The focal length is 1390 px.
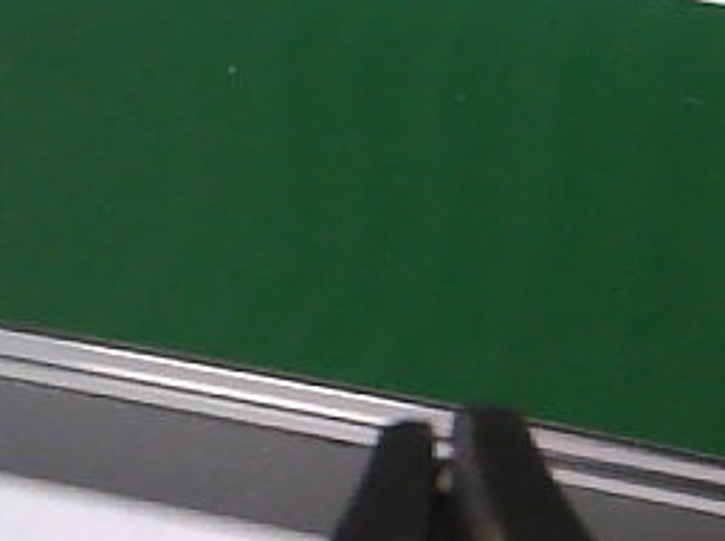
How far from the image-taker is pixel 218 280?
33.5cm

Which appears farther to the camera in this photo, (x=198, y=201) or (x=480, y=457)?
(x=198, y=201)

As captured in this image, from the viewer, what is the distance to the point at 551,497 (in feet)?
0.323

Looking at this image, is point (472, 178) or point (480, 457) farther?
point (472, 178)

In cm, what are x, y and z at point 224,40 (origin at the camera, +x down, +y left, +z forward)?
(-6.4, 3.9, 38.6)

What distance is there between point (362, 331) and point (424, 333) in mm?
14

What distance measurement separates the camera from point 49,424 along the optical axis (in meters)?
0.361

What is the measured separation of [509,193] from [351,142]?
4.4cm

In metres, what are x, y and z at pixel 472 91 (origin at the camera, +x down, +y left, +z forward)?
(-0.048, -0.029, 0.368)

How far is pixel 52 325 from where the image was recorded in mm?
332

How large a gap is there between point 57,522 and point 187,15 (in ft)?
0.466

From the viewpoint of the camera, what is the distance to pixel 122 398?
1.111 ft

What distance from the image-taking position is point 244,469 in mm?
351

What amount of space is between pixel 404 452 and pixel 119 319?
23.3cm

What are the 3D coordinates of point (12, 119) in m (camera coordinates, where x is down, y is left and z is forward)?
(-0.040, 0.092, 0.373)

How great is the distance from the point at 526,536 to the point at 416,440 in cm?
1.7

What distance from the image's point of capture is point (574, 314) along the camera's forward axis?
32.3 centimetres

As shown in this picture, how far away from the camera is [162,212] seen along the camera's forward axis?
13.75 inches

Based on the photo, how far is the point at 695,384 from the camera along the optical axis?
30.8 cm

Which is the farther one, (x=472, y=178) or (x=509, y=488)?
(x=472, y=178)

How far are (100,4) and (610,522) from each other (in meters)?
0.203
